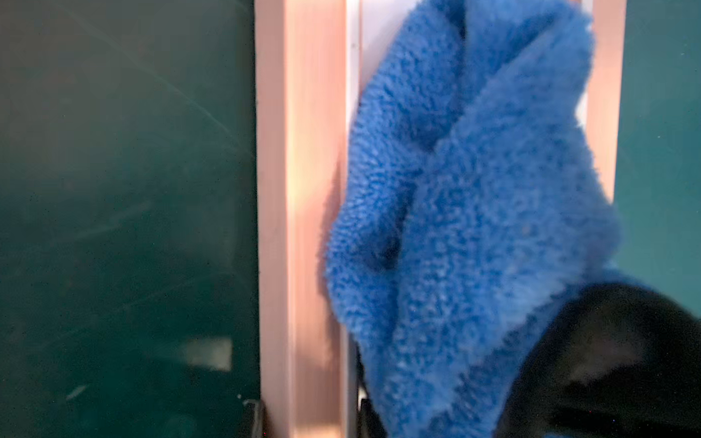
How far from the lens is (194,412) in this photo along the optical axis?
8.8cm

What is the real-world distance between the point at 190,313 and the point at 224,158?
39mm

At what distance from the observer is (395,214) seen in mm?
82

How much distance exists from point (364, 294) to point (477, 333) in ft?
0.076

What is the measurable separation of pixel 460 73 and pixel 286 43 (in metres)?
0.045

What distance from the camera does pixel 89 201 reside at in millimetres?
69

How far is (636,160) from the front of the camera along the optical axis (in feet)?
0.642

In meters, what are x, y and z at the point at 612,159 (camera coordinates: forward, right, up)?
(0.167, 0.117, 0.026)

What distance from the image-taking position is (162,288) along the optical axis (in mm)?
80

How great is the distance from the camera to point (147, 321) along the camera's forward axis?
0.079 metres

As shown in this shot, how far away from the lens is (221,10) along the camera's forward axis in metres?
0.079

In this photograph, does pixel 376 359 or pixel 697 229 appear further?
pixel 697 229

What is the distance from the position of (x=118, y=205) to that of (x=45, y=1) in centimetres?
4.2

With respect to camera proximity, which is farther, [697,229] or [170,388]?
[697,229]

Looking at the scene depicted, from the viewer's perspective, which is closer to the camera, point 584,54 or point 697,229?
point 584,54

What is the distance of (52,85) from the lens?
0.063m

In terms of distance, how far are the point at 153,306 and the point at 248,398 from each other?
38 mm

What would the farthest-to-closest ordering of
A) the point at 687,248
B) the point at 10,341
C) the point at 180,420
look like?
the point at 687,248, the point at 180,420, the point at 10,341

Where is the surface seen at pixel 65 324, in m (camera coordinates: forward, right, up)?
(0.070, -0.065, -0.023)

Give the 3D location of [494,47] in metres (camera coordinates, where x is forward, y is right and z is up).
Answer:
(0.080, 0.032, 0.037)

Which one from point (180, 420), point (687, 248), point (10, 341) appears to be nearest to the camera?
point (10, 341)

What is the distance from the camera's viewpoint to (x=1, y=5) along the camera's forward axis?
57mm

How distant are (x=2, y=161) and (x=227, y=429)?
0.271 feet
